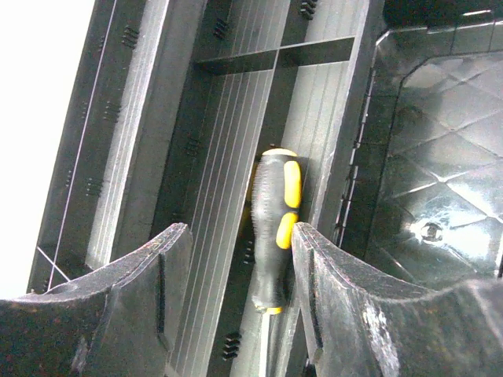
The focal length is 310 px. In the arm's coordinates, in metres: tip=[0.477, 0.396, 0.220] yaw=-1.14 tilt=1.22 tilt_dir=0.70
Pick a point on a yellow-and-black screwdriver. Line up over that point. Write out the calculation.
Yellow-and-black screwdriver: at (274, 228)
Going straight down, the gripper lands at: (289, 238)
Offset right in the image ≈ -0.007 m
Offset up in the image ≈ 0.006 m
Image right, in the arm's axes = (cos(yaw), sin(yaw)) = (cos(-1.14), sin(-1.14)) = (0.418, -0.909)
Image up, in the arm's axes = (-sin(yaw), cos(yaw)) = (0.909, 0.418)
Move = offset right · image right + offset up · image up = -0.007 · (0.418, -0.909) + 0.006 · (0.909, 0.418) = (0.003, 0.009) m
Goal = tip + move = (0.477, 0.396) + (0.003, 0.009) = (0.480, 0.405) m
Length of the move = √(0.003² + 0.009²) = 0.009 m
Lined up before moving (within 0.02 m)? 0.009 < 0.02, so yes
